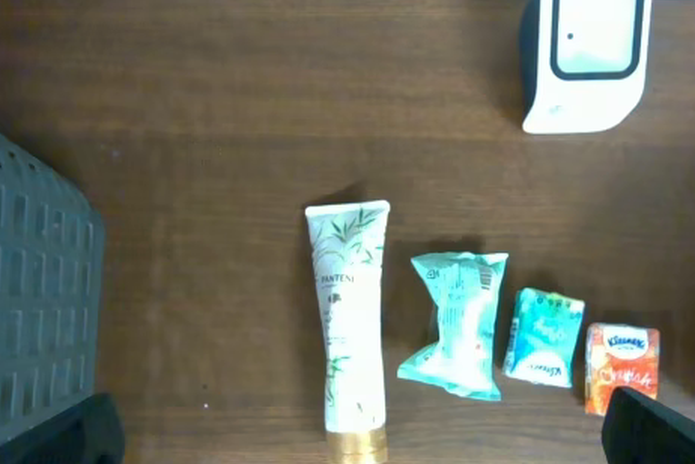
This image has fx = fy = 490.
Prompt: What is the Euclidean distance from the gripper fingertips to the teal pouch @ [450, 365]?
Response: 11.9 inches

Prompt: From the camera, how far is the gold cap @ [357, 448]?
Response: 14.8 inches

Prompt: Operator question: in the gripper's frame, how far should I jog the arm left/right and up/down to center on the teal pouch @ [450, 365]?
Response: right by 2.6 inches, then down by 7.1 inches

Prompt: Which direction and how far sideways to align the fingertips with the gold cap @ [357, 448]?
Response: left by 0.3 inches

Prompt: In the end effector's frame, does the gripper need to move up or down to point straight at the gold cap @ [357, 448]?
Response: down

